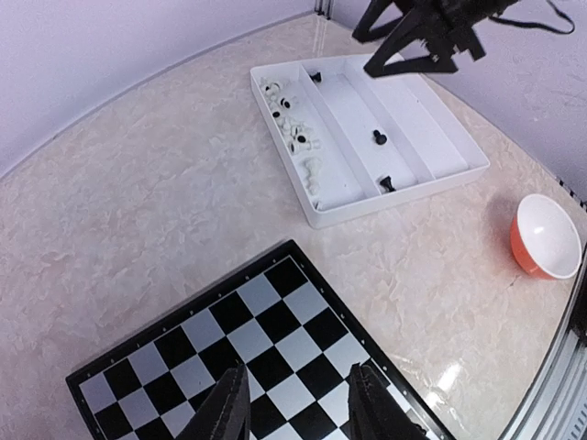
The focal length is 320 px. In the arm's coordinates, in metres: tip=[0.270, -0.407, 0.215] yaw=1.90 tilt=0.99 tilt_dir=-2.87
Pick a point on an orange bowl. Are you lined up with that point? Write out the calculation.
Orange bowl: pixel (546, 236)
Going straight down, the gripper lands at: (280, 389)
Offset right in the image ≈ 0.354 m
Offset up in the image ≈ 0.148 m
Image right, in the arm's axes = (cos(yaw), sin(yaw)) = (cos(1.90), sin(1.90)) = (-0.323, 0.946)
Image up, in the arm's axes = (-sin(yaw), cos(yaw)) = (-0.946, -0.323)
Move = offset right * image right + offset up * image up = 0.354 * (-0.323, 0.946) + 0.148 * (-0.946, -0.323) = (-0.254, 0.287) m
New position = tip + move = (0.270, -0.407) + (-0.254, 0.287) = (0.016, -0.120) m
Length of the move = sqrt((-0.254)^2 + 0.287^2) = 0.383 m
Lined up (within 0.02 m)? 0.383 >= 0.02, so no
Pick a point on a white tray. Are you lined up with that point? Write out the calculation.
White tray: pixel (404, 192)
Going straight down, the gripper lands at: (280, 389)
Offset right in the image ≈ 0.140 m
Offset up in the image ≈ 0.203 m
Image right, in the arm's axes = (cos(yaw), sin(yaw)) = (cos(1.90), sin(1.90)) = (-0.323, 0.946)
Image up, in the arm's axes = (-sin(yaw), cos(yaw)) = (-0.946, -0.323)
Move = offset right * image right + offset up * image up = 0.140 * (-0.323, 0.946) + 0.203 * (-0.946, -0.323) = (-0.237, 0.067) m
New position = tip + move = (0.270, -0.407) + (-0.237, 0.067) = (0.033, -0.340) m
Length of the move = sqrt((-0.237)^2 + 0.067^2) = 0.246 m
Lined up (within 0.02 m)? 0.246 >= 0.02, so no
